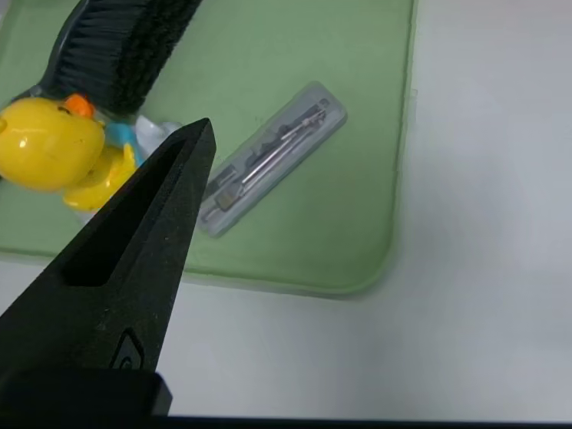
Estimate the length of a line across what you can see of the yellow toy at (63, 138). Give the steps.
True size ≈ 5.5 cm
Edges: (18, 184), (93, 109)
Size in pixels = sqrt((93 - 18)^2 + (184 - 109)^2) = 106 px
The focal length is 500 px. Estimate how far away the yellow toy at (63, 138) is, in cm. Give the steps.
Depth = focal length * true size / size in pixels = 500 * 5.5 / 106 = 25.9 cm
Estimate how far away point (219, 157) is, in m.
0.357
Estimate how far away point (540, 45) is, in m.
0.332
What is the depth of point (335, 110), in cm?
33.5
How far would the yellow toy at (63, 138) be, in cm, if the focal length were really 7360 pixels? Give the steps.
Depth = focal length * true size / size in pixels = 7360 * 5.5 / 106 = 381.9 cm
